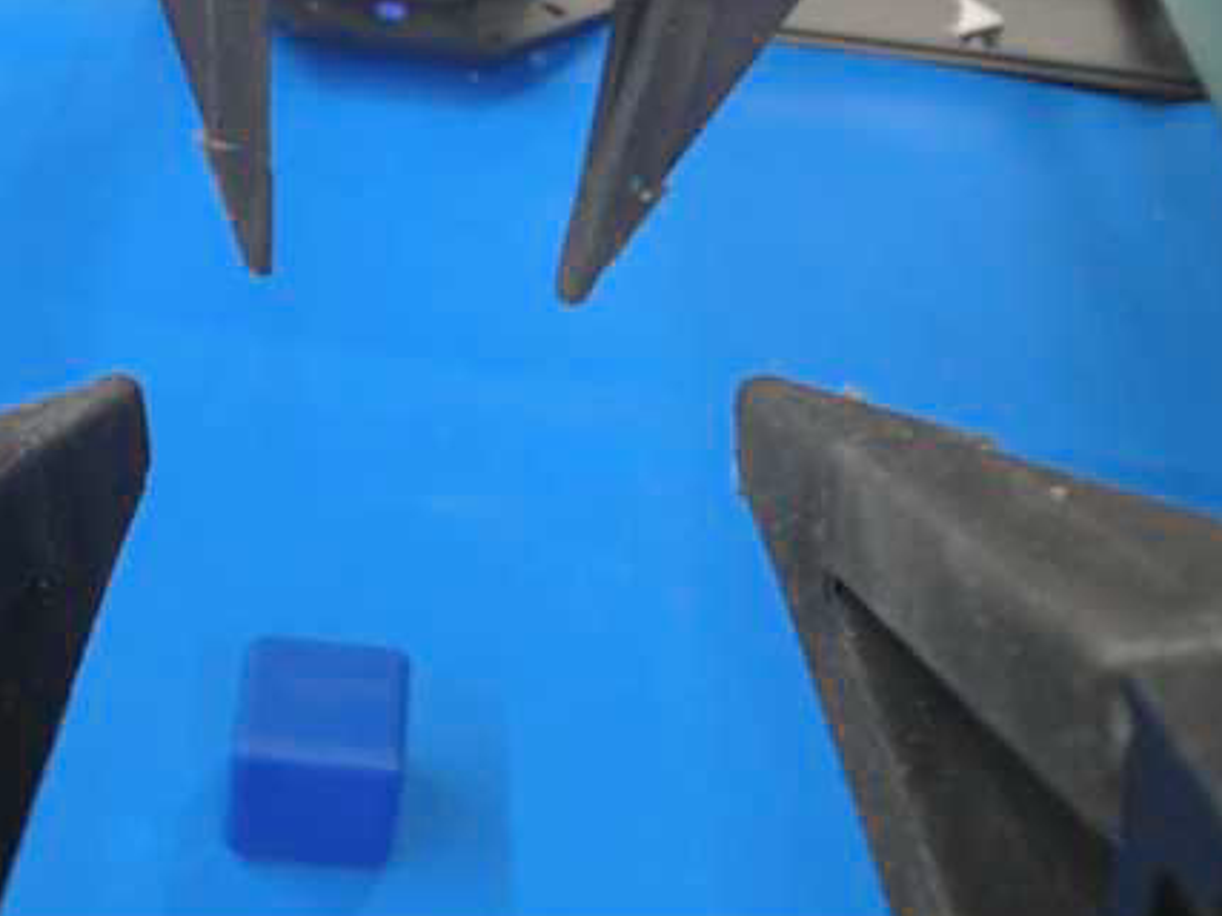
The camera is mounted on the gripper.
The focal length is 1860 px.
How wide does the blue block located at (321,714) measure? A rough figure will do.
I'd say 0.04 m.
